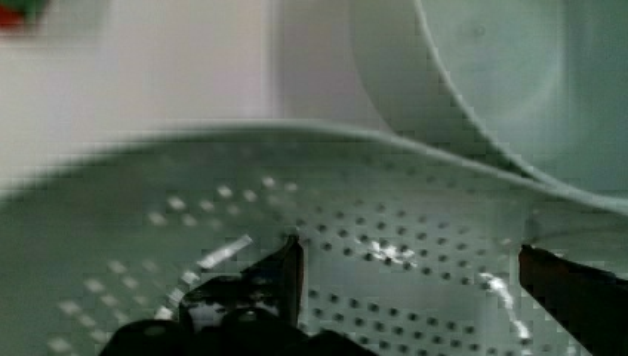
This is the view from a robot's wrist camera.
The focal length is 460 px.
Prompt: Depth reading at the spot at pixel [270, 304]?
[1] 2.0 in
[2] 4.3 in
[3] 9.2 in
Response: 2

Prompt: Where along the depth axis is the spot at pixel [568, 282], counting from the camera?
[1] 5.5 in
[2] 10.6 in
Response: 1

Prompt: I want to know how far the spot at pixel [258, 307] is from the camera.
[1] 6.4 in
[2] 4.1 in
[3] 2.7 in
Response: 2

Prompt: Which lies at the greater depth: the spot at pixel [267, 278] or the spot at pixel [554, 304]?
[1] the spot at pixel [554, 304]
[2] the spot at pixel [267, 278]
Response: 1

